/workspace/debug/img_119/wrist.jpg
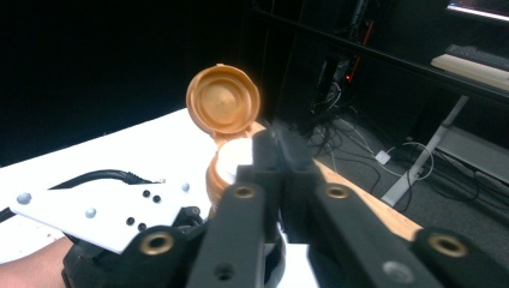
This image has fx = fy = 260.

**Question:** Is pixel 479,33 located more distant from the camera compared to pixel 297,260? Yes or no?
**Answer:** yes

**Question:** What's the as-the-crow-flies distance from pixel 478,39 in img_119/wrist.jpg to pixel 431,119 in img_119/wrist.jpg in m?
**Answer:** 0.43 metres

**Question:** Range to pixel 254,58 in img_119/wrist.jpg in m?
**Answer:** 1.42 metres

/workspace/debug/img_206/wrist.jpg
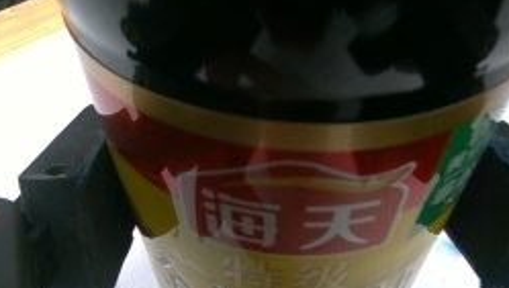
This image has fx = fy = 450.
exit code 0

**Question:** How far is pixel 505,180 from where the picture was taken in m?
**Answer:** 0.08 metres

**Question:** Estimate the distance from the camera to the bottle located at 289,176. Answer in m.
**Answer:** 0.06 metres

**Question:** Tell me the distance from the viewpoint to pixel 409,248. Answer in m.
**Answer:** 0.08 metres

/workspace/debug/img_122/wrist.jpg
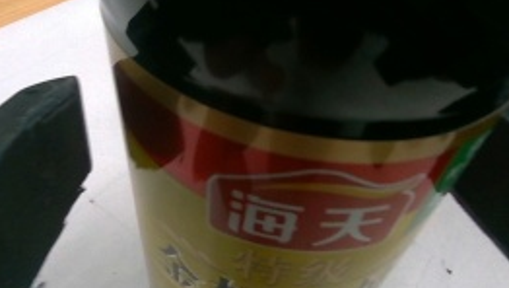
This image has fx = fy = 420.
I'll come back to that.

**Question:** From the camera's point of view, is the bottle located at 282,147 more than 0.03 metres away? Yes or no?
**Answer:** yes

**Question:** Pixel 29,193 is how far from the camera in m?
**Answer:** 0.07 metres

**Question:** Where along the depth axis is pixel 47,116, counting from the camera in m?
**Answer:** 0.08 metres

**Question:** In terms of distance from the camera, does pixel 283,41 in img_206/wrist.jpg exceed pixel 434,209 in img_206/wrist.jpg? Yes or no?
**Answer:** no

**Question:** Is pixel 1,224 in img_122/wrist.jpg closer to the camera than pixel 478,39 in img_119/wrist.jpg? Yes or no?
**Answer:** yes

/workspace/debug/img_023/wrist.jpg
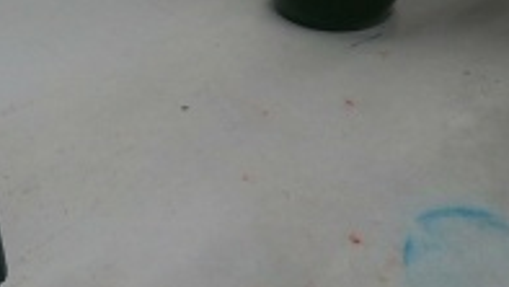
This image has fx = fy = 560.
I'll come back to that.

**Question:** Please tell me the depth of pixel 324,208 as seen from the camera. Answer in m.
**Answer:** 0.22 metres

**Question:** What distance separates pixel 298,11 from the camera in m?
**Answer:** 0.32 metres

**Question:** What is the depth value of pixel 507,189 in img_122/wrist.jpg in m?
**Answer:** 0.08 metres

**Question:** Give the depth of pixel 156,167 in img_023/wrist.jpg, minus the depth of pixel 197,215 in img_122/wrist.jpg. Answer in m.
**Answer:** 0.16 metres

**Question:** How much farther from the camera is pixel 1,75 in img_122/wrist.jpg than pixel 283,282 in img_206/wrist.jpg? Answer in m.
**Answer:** 0.21 metres

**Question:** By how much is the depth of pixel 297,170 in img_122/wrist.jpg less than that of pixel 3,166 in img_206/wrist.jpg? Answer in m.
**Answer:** 0.19 metres

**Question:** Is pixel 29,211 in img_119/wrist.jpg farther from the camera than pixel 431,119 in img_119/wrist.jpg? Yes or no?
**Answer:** no

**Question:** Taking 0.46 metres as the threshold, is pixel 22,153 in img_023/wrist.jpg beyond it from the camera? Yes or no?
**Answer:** no

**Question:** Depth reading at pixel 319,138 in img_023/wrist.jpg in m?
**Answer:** 0.26 metres

